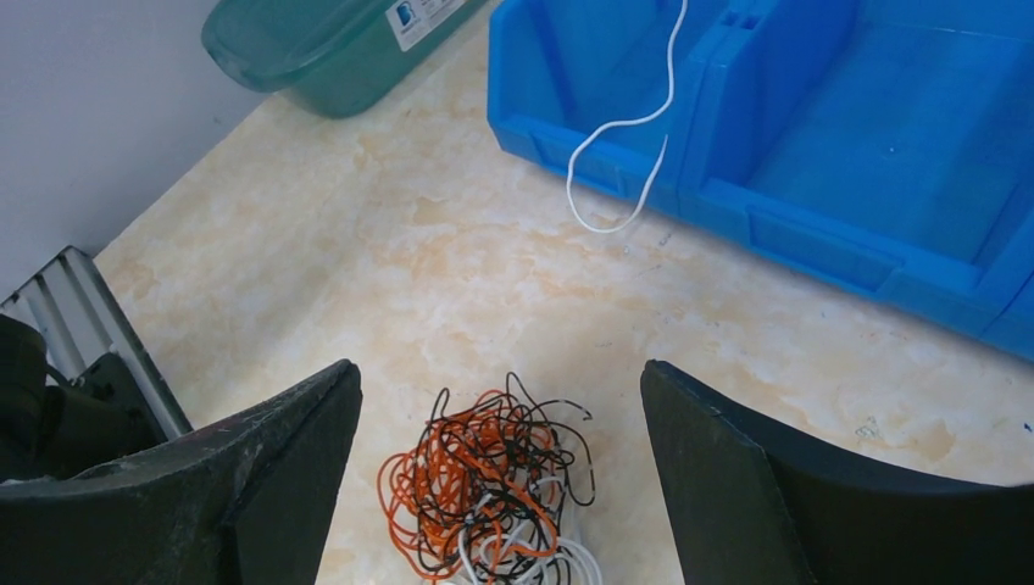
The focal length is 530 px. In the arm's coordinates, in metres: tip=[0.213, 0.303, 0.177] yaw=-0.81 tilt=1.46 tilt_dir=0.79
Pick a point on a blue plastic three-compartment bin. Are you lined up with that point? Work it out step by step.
Blue plastic three-compartment bin: at (849, 118)
Going straight down, the gripper lands at: (604, 497)
Error right in the image ≈ 0.185 m
Error up in the image ≈ 0.219 m
Image right, in the arm's axes = (cos(yaw), sin(yaw)) = (cos(-0.81), sin(-0.81)) = (0.689, -0.724)
Image up, in the arm's axes = (-sin(yaw), cos(yaw)) = (0.724, 0.689)
Move = error right * image right + error up * image up = 0.185 * (0.689, -0.724) + 0.219 * (0.724, 0.689) = (0.286, 0.017) m
Target = tip + move = (0.213, 0.303) + (0.286, 0.017) = (0.499, 0.320) m
Distance to move = sqrt(0.286^2 + 0.017^2) = 0.287 m
Lined up (within 0.02 m)? 0.287 >= 0.02, so no
